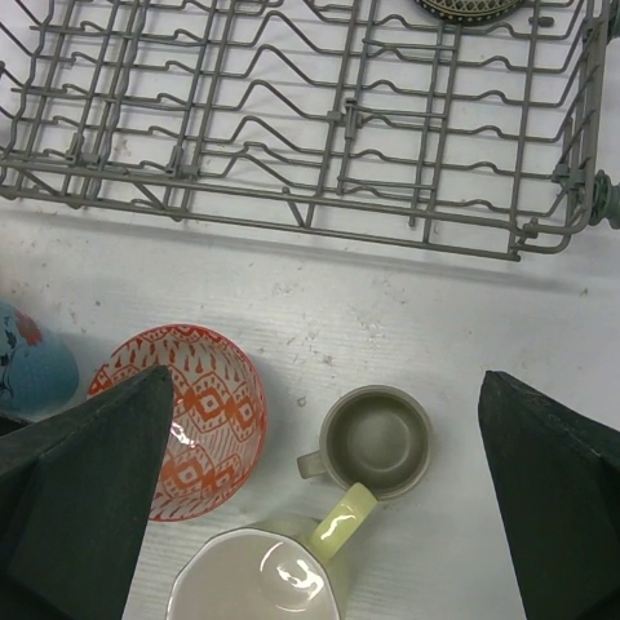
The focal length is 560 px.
To turn away from the mug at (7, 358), should the wrist camera pan left or right? -> right
If the mug slid straight toward the gripper, which way would it move across this image, left or right? -> right
